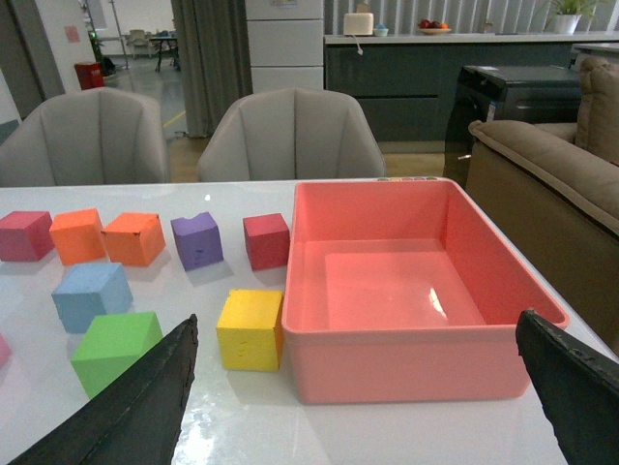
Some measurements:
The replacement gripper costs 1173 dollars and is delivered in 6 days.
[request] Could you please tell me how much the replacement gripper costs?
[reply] 1173 dollars
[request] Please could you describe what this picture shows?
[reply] A white table holds several colourful blocks and an empty pinkish-red bin between two dark gripper fingers, with chairs, a sofa and a kitchen area behind.
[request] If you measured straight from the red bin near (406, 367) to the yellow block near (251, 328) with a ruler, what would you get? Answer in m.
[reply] Roughly 0.151 m.
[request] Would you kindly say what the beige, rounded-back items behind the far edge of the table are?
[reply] They are upholstered chairs.
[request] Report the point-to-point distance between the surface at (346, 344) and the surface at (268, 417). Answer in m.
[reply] Roughly 0.117 m.
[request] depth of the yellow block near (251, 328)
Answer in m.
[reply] Roughly 0.380 m.
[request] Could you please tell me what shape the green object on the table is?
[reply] A cube
